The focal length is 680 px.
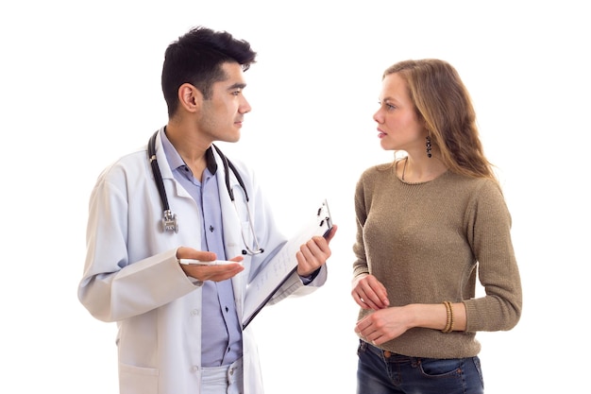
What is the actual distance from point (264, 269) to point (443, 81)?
758 millimetres

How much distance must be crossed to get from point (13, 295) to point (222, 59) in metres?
1.80

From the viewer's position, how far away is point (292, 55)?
3314 mm

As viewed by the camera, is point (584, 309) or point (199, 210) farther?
point (584, 309)

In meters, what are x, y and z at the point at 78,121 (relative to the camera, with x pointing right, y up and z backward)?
(-1.02, 0.35, -3.20)

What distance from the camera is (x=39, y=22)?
3102 millimetres

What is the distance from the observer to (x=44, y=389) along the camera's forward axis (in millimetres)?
3193

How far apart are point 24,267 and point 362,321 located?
1934 millimetres

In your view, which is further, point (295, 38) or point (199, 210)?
point (295, 38)

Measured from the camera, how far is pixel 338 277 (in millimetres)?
3389

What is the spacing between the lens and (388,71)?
2.01 metres

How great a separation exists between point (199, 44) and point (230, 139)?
295 mm

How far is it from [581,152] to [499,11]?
0.75m

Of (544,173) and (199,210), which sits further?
(544,173)

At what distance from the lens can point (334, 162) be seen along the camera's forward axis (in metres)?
3.33

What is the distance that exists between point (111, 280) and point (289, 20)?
1893 millimetres

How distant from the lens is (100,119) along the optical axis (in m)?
3.22

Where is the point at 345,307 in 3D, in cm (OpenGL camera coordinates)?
(25, -55, -339)

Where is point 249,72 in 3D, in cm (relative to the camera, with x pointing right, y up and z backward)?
(-22, 61, -334)

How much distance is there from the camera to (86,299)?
1.85m

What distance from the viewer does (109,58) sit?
126 inches
